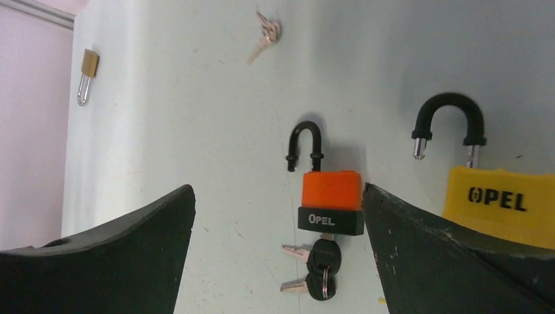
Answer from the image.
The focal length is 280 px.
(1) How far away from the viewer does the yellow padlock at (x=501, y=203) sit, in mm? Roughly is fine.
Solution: about 127 mm
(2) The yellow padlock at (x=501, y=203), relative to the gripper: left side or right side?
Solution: right
